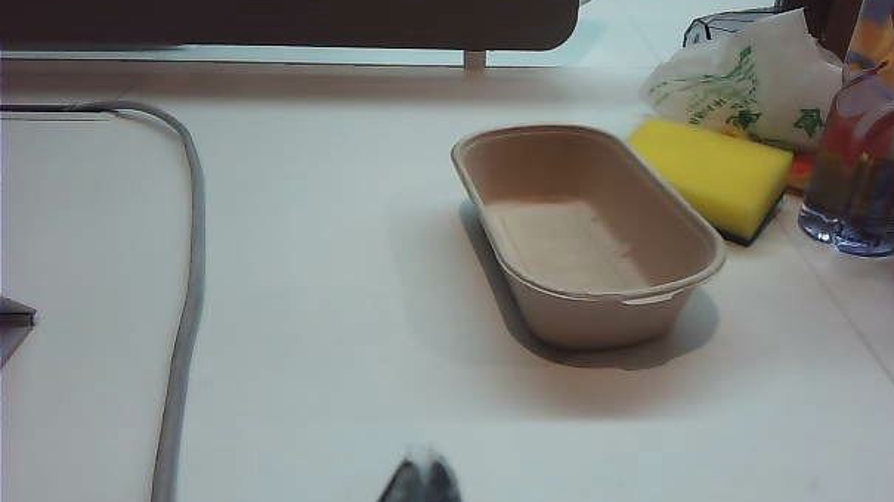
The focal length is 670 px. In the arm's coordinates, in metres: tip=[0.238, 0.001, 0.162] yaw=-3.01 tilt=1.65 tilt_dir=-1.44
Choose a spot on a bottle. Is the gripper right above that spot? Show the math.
Bottle: at (887, 112)
Spot straight below the gripper: below the image
Error right in the image ≈ 0.229 m
Error up in the image ≈ 0.302 m
Image right, in the arm's axes = (cos(yaw), sin(yaw)) = (cos(-3.01), sin(-3.01)) = (-0.991, -0.131)
Image up, in the arm's axes = (-sin(yaw), cos(yaw)) = (0.131, -0.991)
Move = error right × image right + error up × image up = 0.229 × (-0.991, -0.131) + 0.302 × (0.131, -0.991) = (-0.187, -0.329) m
Target = tip + move = (0.238, 0.001) + (-0.187, -0.329) = (0.051, -0.328) m
Length of the move = √((-0.187)² + (-0.329)²) = 0.378 m
Lined up (within 0.02 m)? 0.378 ≥ 0.02, so no
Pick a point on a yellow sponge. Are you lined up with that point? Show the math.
Yellow sponge: at (712, 172)
Spot straight below the gripper: below the image
Error right in the image ≈ 0.143 m
Error up in the image ≈ 0.325 m
Image right, in the arm's axes = (cos(yaw), sin(yaw)) = (cos(-3.01), sin(-3.01)) = (-0.991, -0.131)
Image up, in the arm's axes = (-sin(yaw), cos(yaw)) = (0.131, -0.991)
Move = error right × image right + error up × image up = 0.143 × (-0.991, -0.131) + 0.325 × (0.131, -0.991) = (-0.099, -0.341) m
Target = tip + move = (0.238, 0.001) + (-0.099, -0.341) = (0.139, -0.340) m
Length of the move = √((-0.099)² + (-0.341)²) = 0.355 m
Lined up (within 0.02 m)? 0.355 ≥ 0.02, so no
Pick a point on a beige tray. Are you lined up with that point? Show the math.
Beige tray: at (591, 236)
Spot straight below the gripper: below the image
Error right in the image ≈ 0.065 m
Error up in the image ≈ 0.299 m
Image right, in the arm's axes = (cos(yaw), sin(yaw)) = (cos(-3.01), sin(-3.01)) = (-0.991, -0.131)
Image up, in the arm's axes = (-sin(yaw), cos(yaw)) = (0.131, -0.991)
Move = error right × image right + error up × image up = 0.065 × (-0.991, -0.131) + 0.299 × (0.131, -0.991) = (-0.025, -0.305) m
Target = tip + move = (0.238, 0.001) + (-0.025, -0.305) = (0.213, -0.304) m
Length of the move = √((-0.025)² + (-0.305)²) = 0.306 m
Lined up (within 0.02 m)? 0.306 ≥ 0.02, so no
